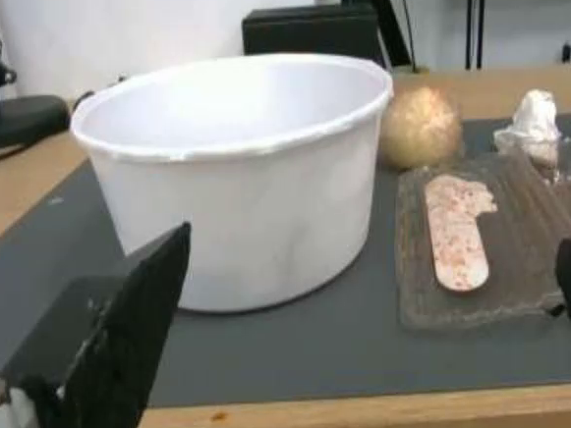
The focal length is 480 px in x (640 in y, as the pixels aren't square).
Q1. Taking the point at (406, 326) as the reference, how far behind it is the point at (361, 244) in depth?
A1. 6.5 cm

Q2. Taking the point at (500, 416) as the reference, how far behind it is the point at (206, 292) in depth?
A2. 7.8 cm

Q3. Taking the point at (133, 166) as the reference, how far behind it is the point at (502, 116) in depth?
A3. 30.6 cm

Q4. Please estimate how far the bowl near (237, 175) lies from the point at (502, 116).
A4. 44.3 cm

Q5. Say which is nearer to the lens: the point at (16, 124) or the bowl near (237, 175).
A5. the bowl near (237, 175)

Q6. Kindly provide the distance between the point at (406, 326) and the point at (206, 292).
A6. 12.5 cm

